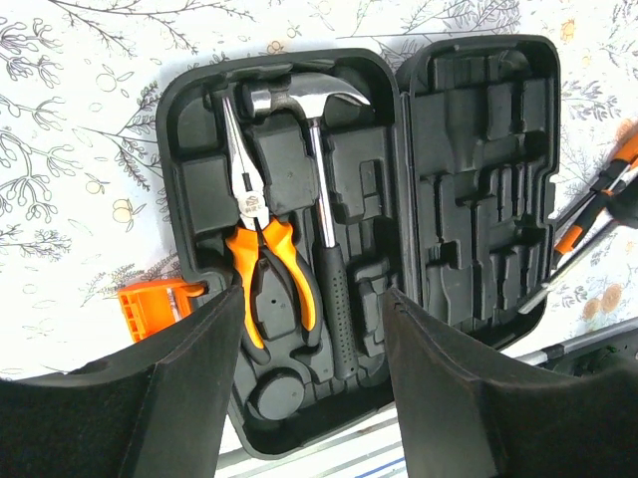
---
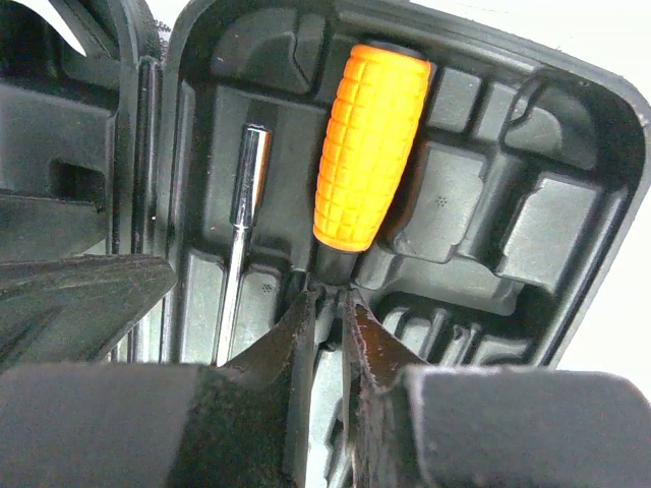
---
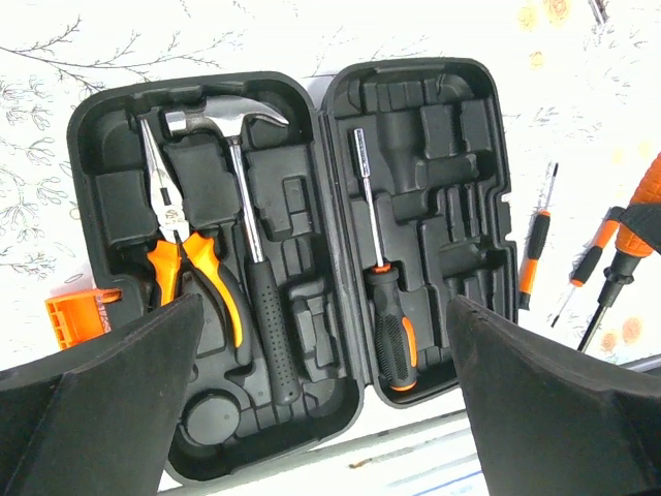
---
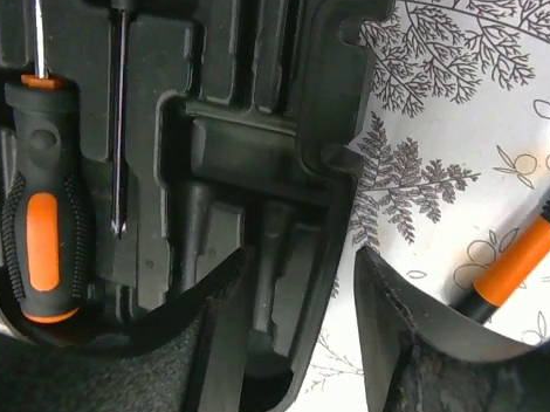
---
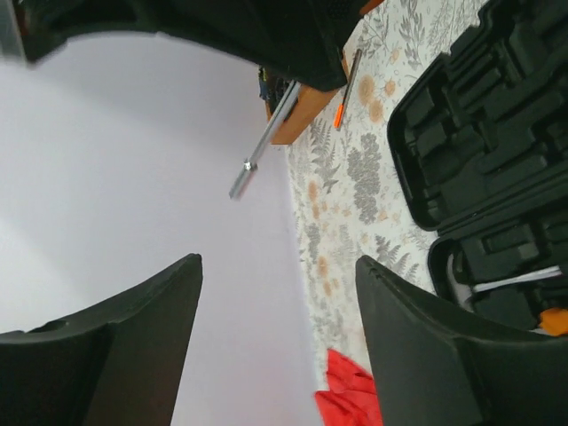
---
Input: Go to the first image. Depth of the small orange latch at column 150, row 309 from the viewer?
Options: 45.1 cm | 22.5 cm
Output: 22.5 cm
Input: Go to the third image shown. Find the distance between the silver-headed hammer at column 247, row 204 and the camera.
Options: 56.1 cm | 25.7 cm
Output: 25.7 cm
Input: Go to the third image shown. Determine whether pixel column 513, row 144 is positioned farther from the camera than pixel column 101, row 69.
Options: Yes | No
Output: Yes
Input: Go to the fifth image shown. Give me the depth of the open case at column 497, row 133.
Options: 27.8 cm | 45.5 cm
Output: 27.8 cm
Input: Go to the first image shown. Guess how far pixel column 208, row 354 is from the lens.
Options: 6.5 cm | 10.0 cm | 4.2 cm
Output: 10.0 cm
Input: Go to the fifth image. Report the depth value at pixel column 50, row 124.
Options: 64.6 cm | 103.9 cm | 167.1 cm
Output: 64.6 cm
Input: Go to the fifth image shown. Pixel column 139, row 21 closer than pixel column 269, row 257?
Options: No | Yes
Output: Yes
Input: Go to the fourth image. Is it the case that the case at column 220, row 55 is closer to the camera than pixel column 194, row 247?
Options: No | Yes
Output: Yes
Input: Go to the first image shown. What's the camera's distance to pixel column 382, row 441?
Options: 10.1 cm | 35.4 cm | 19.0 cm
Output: 35.4 cm
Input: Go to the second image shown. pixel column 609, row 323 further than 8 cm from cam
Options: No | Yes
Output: Yes
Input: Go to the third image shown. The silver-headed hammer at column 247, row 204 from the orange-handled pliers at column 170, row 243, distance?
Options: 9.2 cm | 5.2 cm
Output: 5.2 cm
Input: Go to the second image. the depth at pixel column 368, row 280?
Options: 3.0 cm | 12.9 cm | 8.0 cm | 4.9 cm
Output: 12.9 cm
